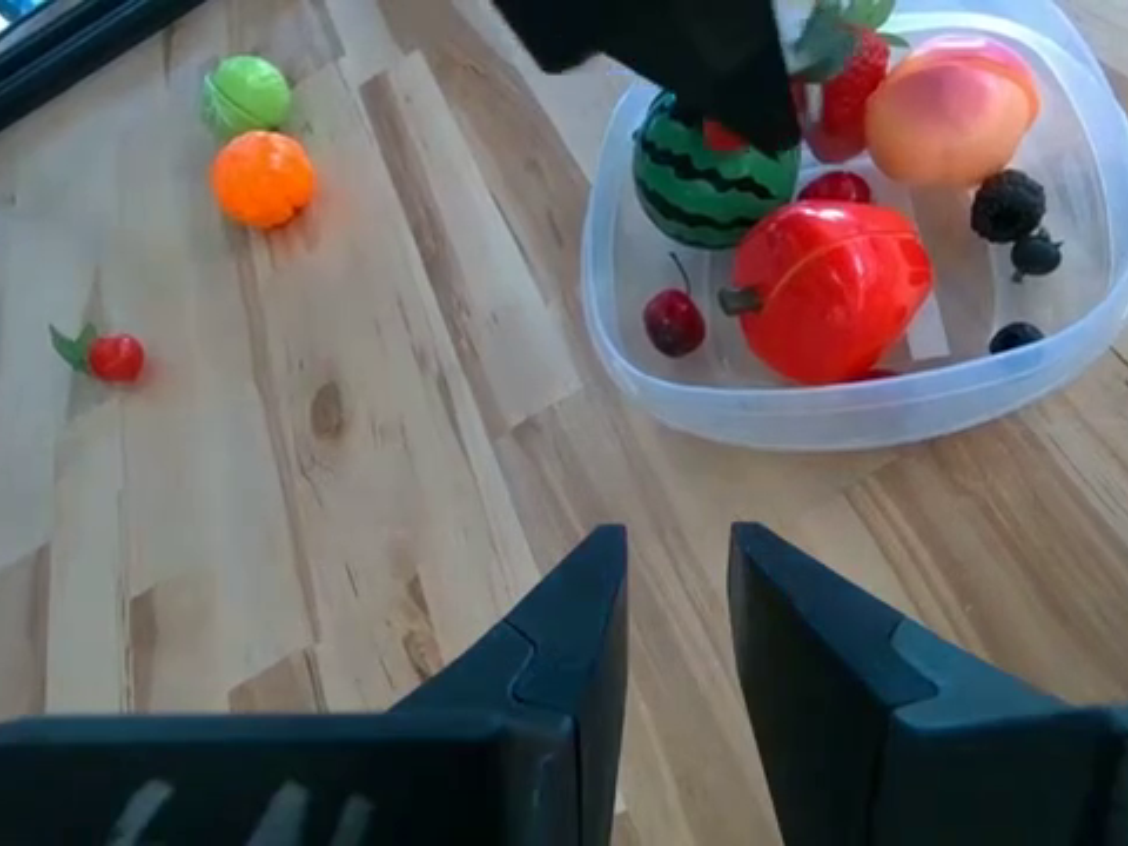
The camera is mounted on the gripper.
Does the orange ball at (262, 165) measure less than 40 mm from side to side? Nope.
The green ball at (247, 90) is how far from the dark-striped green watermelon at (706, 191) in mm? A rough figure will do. 336
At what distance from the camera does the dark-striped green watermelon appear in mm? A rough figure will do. 277
